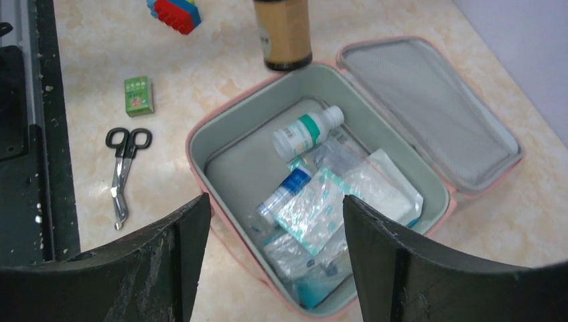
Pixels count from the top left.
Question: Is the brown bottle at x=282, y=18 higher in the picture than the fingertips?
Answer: Yes.

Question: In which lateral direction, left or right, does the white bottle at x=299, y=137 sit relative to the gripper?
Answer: Right.

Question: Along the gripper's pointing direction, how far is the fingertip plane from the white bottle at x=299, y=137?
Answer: ~18.5 cm.

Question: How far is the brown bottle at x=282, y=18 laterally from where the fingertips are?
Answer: 0.3 cm to the right.

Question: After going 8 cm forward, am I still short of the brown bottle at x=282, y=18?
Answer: Yes.

